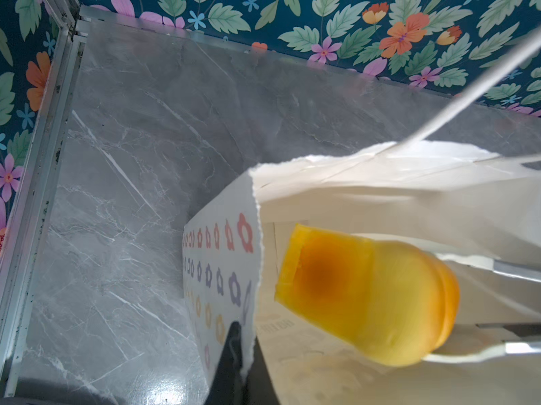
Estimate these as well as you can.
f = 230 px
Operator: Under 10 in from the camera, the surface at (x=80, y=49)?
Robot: nope
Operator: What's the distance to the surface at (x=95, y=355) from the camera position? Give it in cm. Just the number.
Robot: 27
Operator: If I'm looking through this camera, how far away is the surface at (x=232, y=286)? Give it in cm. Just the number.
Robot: 9
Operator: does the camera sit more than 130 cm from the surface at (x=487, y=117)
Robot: nope
